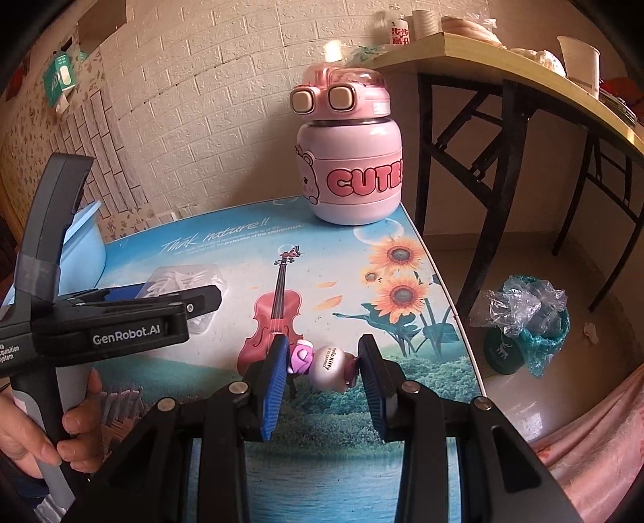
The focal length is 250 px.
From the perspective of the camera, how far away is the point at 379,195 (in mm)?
213

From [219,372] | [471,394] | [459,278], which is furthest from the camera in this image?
[459,278]

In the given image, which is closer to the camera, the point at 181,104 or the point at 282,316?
the point at 282,316

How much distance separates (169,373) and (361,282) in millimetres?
159

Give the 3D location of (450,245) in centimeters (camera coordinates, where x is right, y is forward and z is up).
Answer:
(54.7, 95.6, 13.4)

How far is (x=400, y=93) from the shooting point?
0.572 metres

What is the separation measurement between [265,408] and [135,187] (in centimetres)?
112.0

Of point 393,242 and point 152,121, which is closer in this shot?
point 393,242

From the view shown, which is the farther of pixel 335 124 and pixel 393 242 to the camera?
pixel 393 242

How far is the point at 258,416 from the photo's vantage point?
0.067 metres

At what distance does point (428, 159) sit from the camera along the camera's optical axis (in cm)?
61.7

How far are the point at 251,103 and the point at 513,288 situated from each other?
0.880 meters

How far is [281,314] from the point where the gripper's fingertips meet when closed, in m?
0.053

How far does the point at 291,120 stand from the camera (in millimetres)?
651

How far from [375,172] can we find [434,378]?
6.53 inches

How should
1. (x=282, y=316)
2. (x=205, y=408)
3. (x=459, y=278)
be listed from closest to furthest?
(x=205, y=408) → (x=282, y=316) → (x=459, y=278)

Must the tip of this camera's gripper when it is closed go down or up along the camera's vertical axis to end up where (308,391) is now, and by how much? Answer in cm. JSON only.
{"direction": "down", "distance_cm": 2.8}

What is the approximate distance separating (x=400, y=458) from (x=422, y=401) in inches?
2.11

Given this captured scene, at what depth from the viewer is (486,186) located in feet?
1.161

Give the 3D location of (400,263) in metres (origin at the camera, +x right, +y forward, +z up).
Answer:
(0.063, 0.194, 0.011)

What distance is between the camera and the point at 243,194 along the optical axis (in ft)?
2.729

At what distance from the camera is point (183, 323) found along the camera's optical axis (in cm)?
10.4

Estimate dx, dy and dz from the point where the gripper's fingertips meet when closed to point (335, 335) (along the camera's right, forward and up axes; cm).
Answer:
(0.7, 2.4, -0.1)

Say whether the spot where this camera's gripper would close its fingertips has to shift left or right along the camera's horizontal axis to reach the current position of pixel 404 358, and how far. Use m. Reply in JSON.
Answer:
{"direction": "right", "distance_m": 0.047}

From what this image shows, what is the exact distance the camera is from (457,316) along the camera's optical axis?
14.8 cm

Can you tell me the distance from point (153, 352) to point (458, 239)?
1.080 m

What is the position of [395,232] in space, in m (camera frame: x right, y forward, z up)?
(0.069, 0.227, 0.042)
